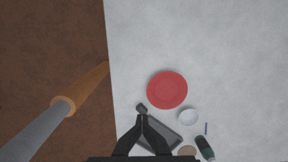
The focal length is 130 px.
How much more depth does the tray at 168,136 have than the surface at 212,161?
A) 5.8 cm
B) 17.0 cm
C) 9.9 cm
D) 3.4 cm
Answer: C
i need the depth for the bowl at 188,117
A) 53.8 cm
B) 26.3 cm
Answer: A
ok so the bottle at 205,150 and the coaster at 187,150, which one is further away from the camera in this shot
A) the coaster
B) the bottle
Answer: A
